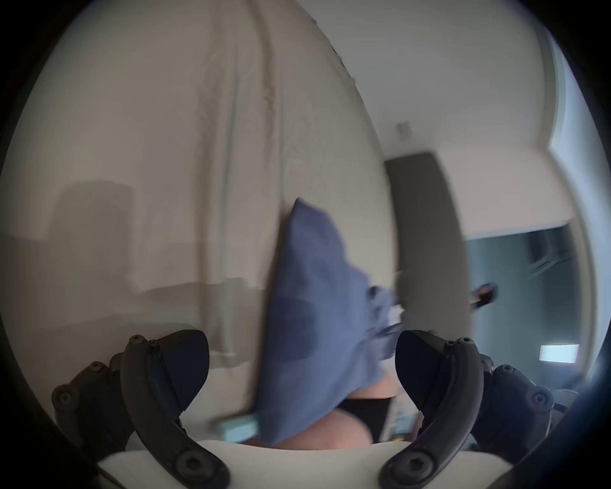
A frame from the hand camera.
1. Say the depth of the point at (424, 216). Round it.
Approx. 107 centimeters
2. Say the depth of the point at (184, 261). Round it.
Approx. 7 centimeters
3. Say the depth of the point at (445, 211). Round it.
Approx. 99 centimeters
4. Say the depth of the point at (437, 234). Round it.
Approx. 97 centimeters
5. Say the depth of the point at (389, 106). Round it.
Approx. 97 centimeters
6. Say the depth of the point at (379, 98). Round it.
Approx. 94 centimeters
